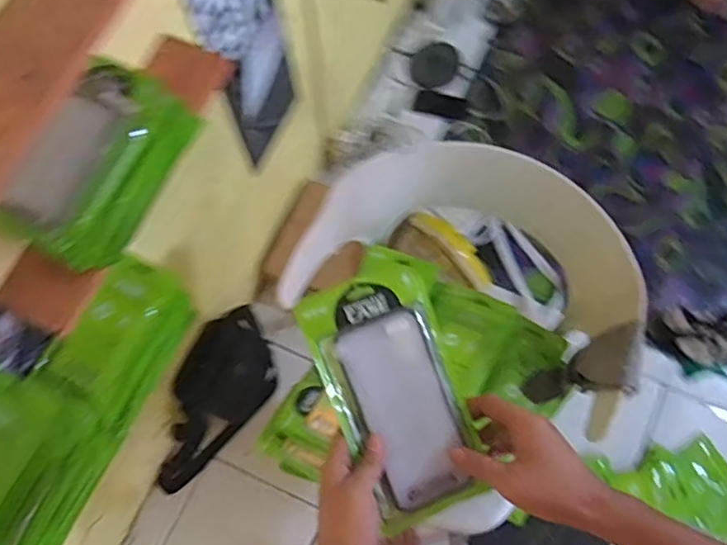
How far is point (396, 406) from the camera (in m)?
0.526
